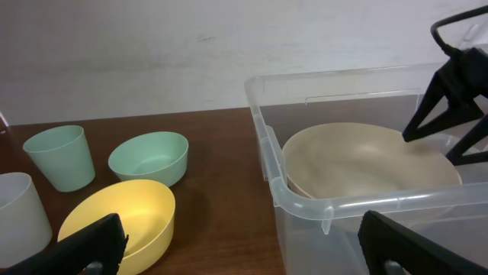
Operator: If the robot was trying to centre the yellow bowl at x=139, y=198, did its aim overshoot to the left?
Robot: no
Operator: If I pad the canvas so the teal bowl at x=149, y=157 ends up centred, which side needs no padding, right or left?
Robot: right
